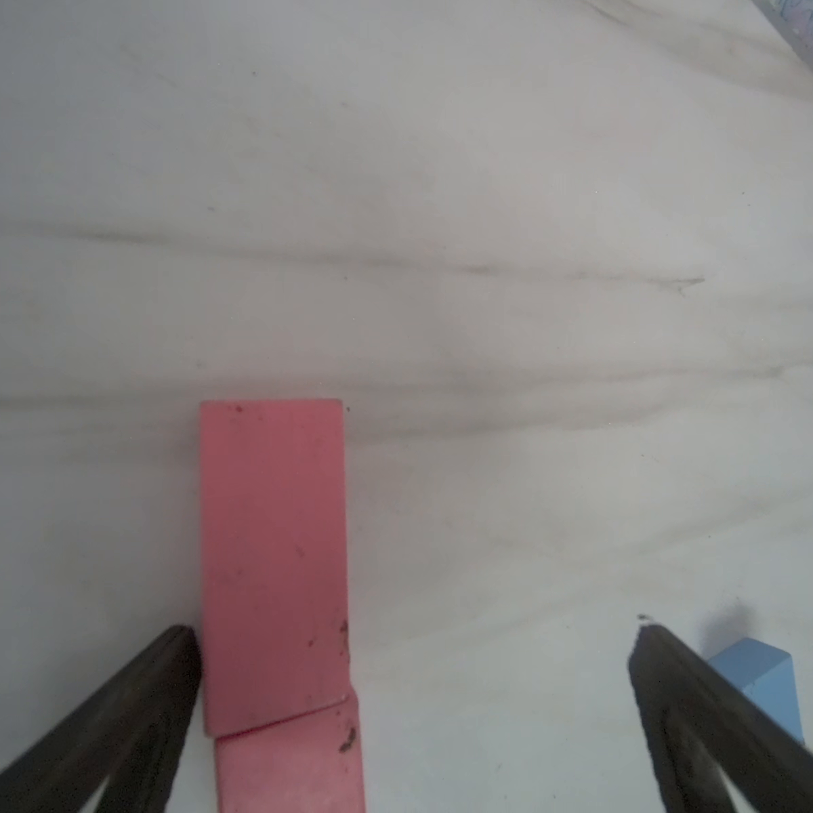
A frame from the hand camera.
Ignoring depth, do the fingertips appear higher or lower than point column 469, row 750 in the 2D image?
higher

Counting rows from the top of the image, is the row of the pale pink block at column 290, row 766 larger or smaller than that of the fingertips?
larger

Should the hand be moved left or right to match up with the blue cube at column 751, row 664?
right

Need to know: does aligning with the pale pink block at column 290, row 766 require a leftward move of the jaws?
yes

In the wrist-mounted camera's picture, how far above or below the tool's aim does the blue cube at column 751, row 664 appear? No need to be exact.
down by 6 cm

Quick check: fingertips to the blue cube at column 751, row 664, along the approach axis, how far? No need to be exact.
roughly 4 cm

